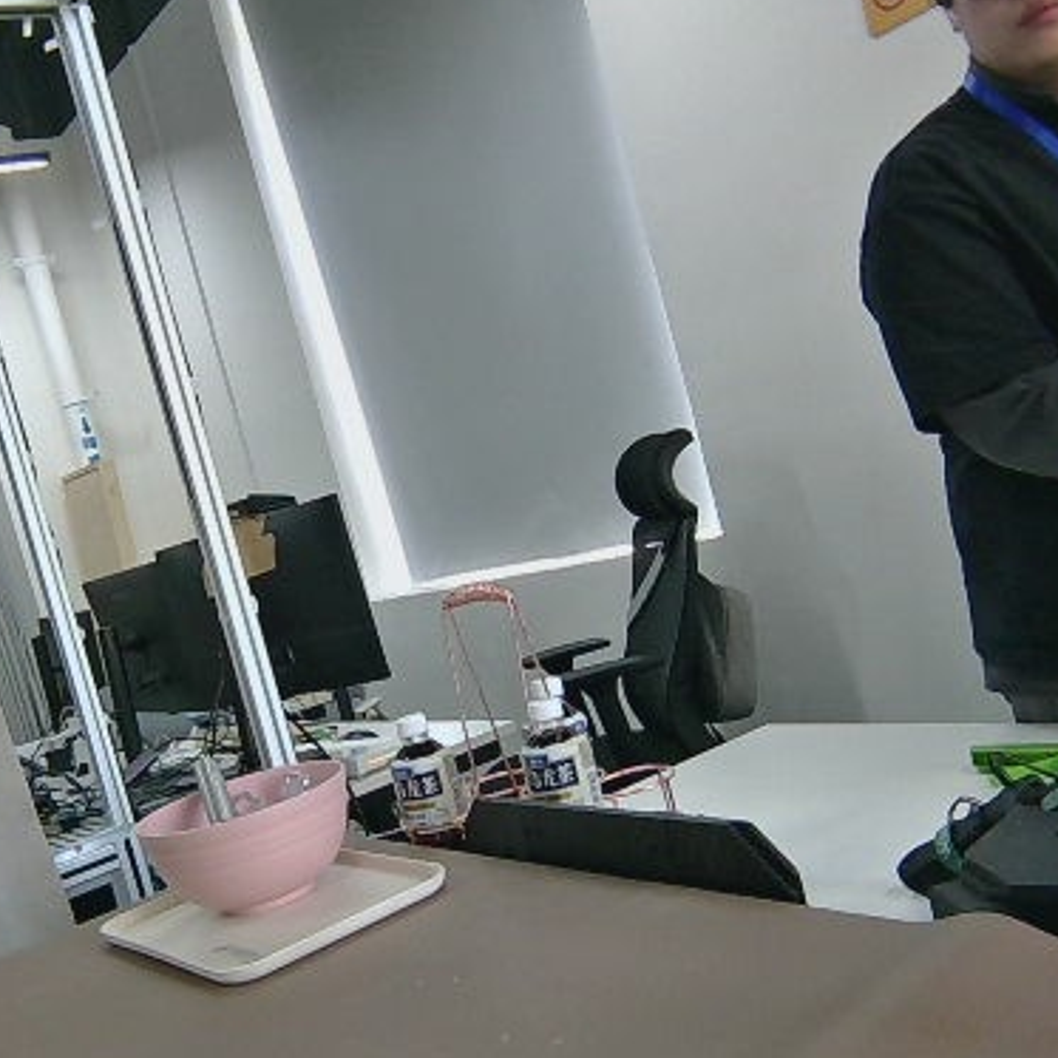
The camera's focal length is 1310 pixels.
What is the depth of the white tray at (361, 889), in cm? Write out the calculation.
Real span ≈ 25.8 cm
Edges: (143, 952), (444, 878)
Span in the image = √((444 - 143)² + (952 - 878)²) = 310 px
Distance = focal length · real span / span in the image = 1310 · 25.8 / 310 = 109.0 cm
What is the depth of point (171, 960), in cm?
106.2
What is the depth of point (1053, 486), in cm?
134.6
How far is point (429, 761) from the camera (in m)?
1.271
